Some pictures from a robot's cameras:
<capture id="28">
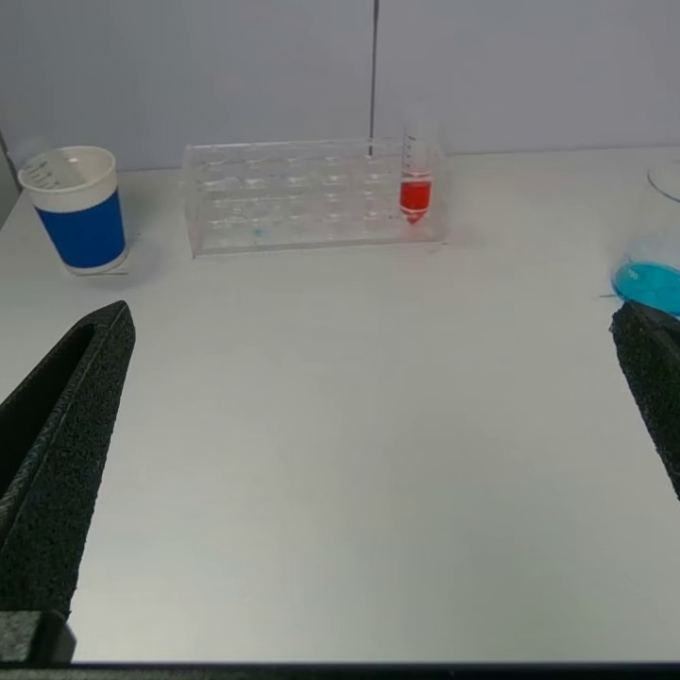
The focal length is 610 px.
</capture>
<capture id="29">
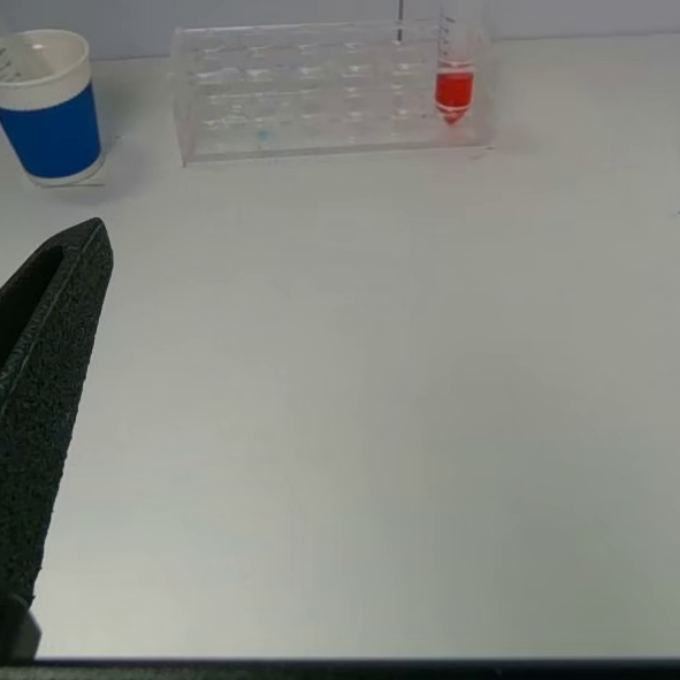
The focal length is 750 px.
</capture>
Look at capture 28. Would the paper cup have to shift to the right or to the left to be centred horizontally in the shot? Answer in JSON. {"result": "right"}
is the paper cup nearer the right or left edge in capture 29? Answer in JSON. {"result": "left"}
